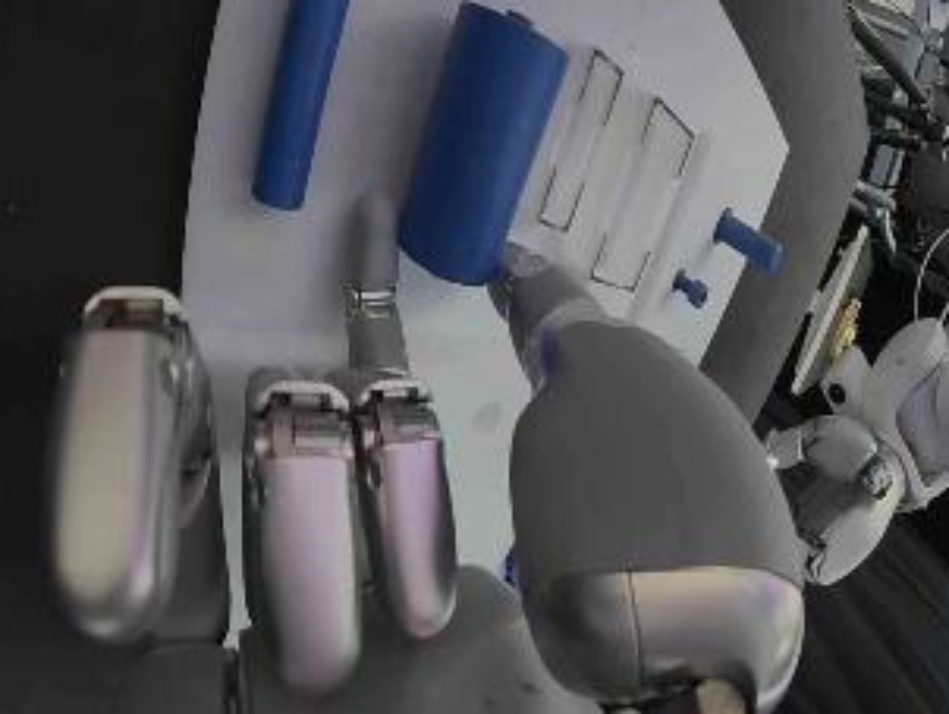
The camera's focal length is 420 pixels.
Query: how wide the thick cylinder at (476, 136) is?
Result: about 3.1 cm
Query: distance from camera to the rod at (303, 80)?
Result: about 9.0 cm
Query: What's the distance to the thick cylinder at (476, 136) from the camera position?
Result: about 10.7 cm
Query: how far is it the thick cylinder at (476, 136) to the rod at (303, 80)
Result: about 4.5 cm
